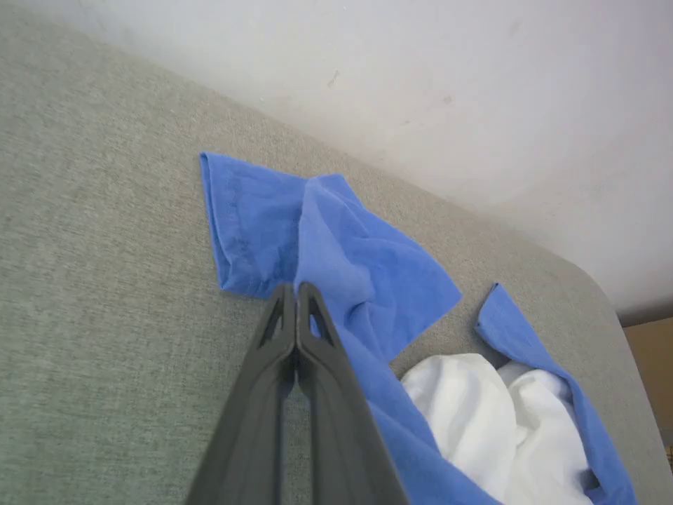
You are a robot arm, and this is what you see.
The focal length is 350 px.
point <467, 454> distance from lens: 8 in
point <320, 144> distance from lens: 12 in
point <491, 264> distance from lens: 15 in
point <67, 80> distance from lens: 7 in
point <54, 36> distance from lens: 8 in
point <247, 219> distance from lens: 8 in
